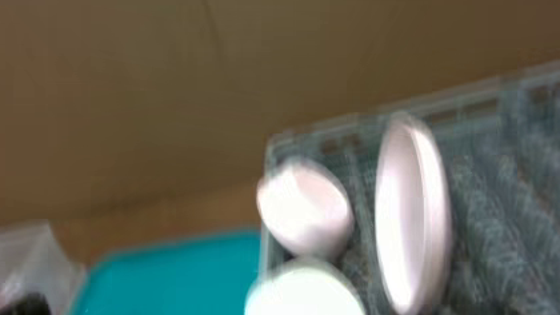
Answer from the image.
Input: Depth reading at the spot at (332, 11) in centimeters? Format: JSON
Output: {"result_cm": 58.9}
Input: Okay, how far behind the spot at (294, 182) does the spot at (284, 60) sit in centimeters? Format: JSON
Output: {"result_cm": 13.1}
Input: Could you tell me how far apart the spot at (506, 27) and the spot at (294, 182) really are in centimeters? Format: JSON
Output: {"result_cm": 36.4}
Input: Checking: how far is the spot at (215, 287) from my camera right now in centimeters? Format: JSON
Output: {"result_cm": 57.9}
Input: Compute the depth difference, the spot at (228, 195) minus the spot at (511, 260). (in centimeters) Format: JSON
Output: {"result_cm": 26.9}
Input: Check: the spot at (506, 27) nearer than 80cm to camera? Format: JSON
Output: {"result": true}
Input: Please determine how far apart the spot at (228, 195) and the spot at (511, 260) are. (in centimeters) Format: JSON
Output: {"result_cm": 43.1}
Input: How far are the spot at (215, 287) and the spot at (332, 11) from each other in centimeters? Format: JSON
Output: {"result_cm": 40.5}
